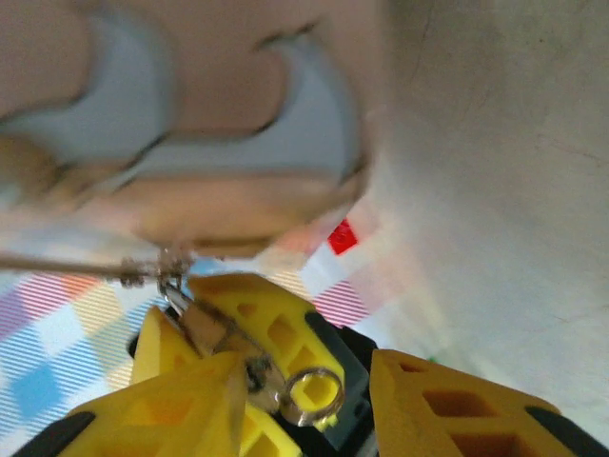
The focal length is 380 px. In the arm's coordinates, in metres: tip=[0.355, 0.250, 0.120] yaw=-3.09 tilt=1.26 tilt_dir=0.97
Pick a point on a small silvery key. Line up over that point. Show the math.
Small silvery key: at (262, 381)
Going straight down, the gripper lands: right of the image
Error right in the image ≈ -0.002 m
Error up in the image ≈ -0.006 m
Image right, in the arm's axes = (cos(yaw), sin(yaw)) = (cos(-3.09), sin(-3.09)) = (-0.999, -0.052)
Image up, in the arm's axes = (-sin(yaw), cos(yaw)) = (0.052, -0.999)
Move = error right × image right + error up × image up = -0.002 × (-0.999, -0.052) + (-0.006) × (0.052, -0.999) = (0.002, 0.006) m
New position = tip + move = (0.355, 0.250) + (0.002, 0.006) = (0.357, 0.256) m
Length of the move = √(0.002² + 0.006²) = 0.006 m
Lined up already (within 0.02 m)? 0.006 < 0.02, so yes
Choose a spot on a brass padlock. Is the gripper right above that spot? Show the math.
Brass padlock: at (205, 328)
Going straight down, the gripper lands: right of the image
Error right in the image ≈ -0.021 m
Error up in the image ≈ -0.005 m
Image right, in the arm's axes = (cos(yaw), sin(yaw)) = (cos(-3.09), sin(-3.09)) = (-0.999, -0.052)
Image up, in the arm's axes = (-sin(yaw), cos(yaw)) = (0.052, -0.999)
Move = error right × image right + error up × image up = -0.021 × (-0.999, -0.052) + (-0.005) × (0.052, -0.999) = (0.021, 0.006) m
New position = tip + move = (0.355, 0.250) + (0.021, 0.006) = (0.376, 0.256) m
Length of the move = √(0.021² + 0.006²) = 0.022 m
Lined up (within 0.02 m)? 0.022 ≥ 0.02, so no
